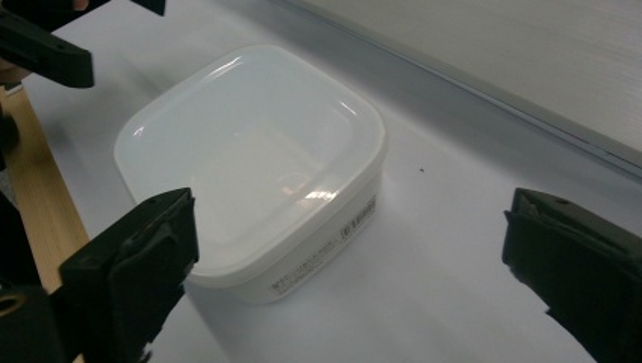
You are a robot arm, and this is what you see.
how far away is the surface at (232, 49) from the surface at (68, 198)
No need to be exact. approximately 19 cm
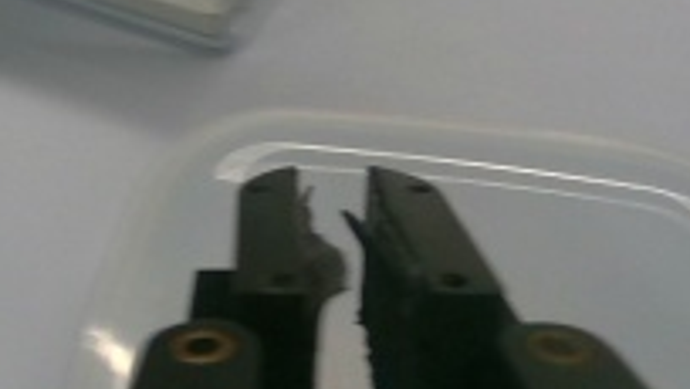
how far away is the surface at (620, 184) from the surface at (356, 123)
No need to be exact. approximately 8 cm
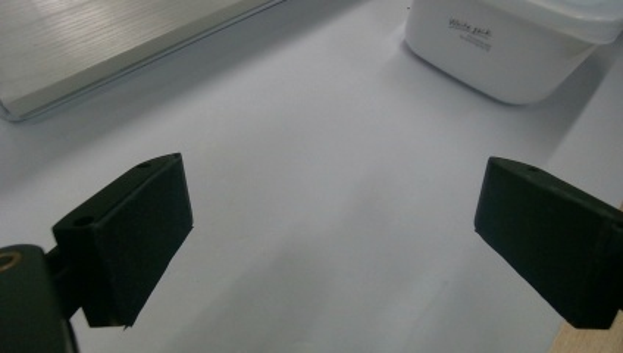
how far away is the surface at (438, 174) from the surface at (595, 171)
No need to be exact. approximately 9 cm
